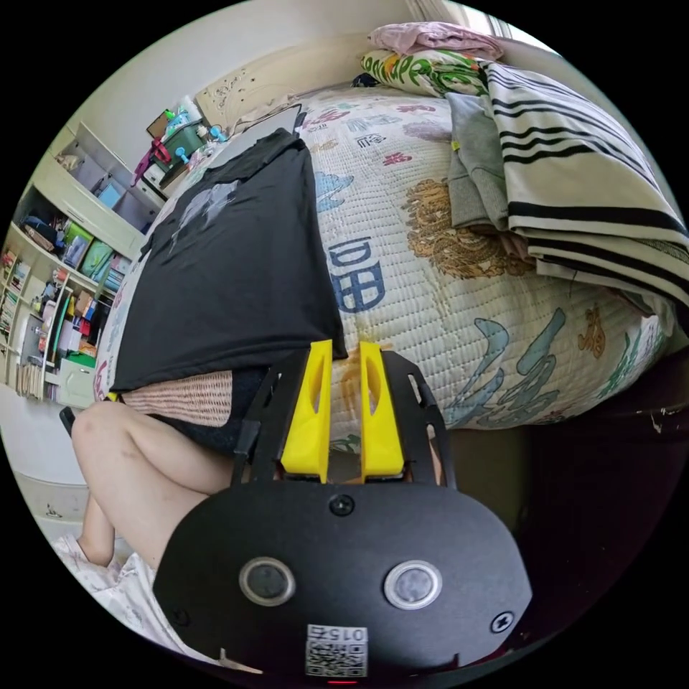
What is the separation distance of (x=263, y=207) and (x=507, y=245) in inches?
15.52

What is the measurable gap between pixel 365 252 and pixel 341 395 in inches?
7.00

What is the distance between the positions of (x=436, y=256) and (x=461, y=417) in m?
0.192

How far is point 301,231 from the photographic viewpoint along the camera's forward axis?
264 millimetres

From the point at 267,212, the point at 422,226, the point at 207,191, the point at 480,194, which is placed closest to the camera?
the point at 480,194

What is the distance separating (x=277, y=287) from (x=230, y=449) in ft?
0.836

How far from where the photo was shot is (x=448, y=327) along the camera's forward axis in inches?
7.68

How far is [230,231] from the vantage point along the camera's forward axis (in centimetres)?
30.6

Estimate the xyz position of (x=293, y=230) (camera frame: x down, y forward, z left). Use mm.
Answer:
(-181, 267, 77)

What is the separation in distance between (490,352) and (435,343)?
6.2cm

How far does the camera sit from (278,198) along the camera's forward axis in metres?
0.299

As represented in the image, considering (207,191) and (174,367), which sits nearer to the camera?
(174,367)

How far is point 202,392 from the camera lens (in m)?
0.251

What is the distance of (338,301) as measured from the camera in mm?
233

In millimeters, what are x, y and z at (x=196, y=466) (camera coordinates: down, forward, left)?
(264, 345, 340)

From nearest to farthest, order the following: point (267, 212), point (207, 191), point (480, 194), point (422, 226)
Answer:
point (480, 194) → point (422, 226) → point (267, 212) → point (207, 191)

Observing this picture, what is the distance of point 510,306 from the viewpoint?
0.176 m

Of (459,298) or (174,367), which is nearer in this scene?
(459,298)

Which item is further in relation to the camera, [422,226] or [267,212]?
[267,212]

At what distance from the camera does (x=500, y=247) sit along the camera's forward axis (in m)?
0.192

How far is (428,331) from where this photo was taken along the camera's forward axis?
0.661 feet

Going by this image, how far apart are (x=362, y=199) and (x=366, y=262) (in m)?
0.135

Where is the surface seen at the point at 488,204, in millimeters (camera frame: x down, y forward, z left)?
(-166, 157, -162)
